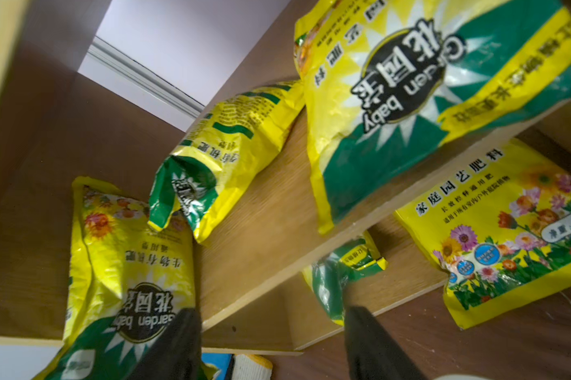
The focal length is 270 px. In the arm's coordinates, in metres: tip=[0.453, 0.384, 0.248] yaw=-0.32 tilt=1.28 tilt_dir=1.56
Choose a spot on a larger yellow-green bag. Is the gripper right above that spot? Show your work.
Larger yellow-green bag: pixel (441, 46)
Going straight down, the gripper lands at: (460, 372)
Gap right in the picture ≈ 0.086 m (as if seen from straight overhead; perspective puts the point's pixel left of the landing spot)
Gap up in the picture ≈ 0.080 m
Picture right, in the arm's axes = (cos(yaw), sin(yaw)) = (cos(-0.32), sin(-0.32)) = (0.949, -0.315)
Picture up, in the arm's axes = (-sin(yaw), cos(yaw)) = (0.315, 0.949)
Move = gap right × picture right + gap up × picture up = 0.086 × (0.949, -0.315) + 0.080 × (0.315, 0.949) = (0.107, 0.049) m
Target = tip + move = (0.453, 0.384) + (0.107, 0.049) = (0.560, 0.433) m
Length of the move = √(0.107² + 0.049²) = 0.118 m
Lined up (within 0.02 m)? 0.118 ≥ 0.02, so no
